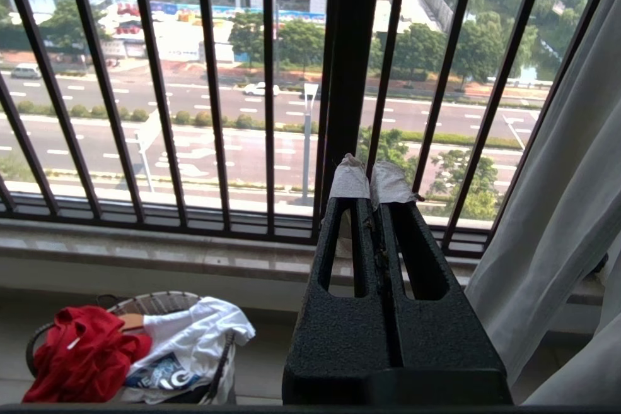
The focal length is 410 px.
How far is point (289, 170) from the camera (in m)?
1.118
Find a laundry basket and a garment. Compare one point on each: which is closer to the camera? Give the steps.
Laundry basket: pixel (145, 303), depth ≈ 98.7 cm
Garment: pixel (86, 353), depth ≈ 77.1 cm
Depths: 77.1 < 98.7
Closer: garment
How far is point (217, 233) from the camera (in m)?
1.184
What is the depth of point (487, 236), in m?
1.227
